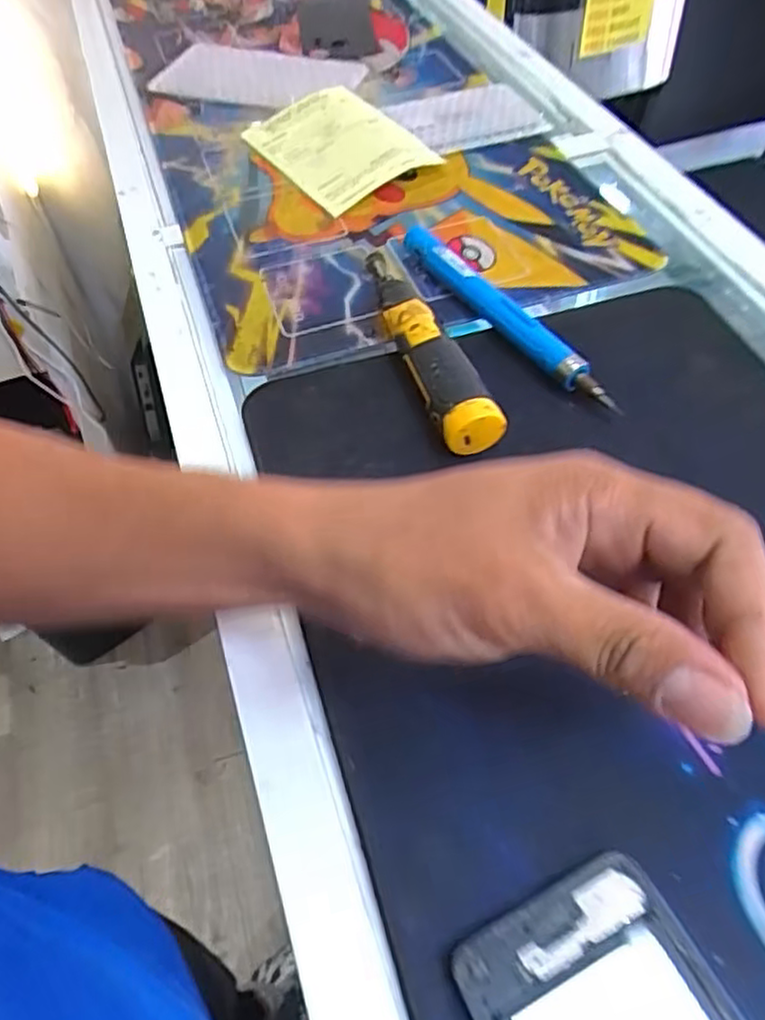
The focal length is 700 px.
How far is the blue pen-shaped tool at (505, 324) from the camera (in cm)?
42.3
